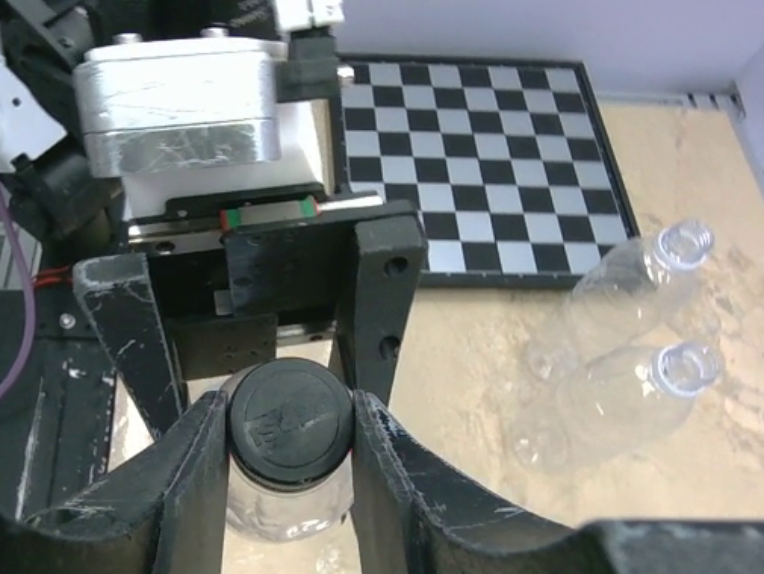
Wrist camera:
Prompt: Quick one: is the chessboard under 130 mm wide?
A: No
B: Yes
Response: A

Prompt: Which is farther out, the bottle @ (634, 393) or the chessboard?
A: the chessboard
B: the bottle
Response: A

Prompt: From where this photo was taken, how far away is the black cap?
A: 134 mm
B: 295 mm
Response: A

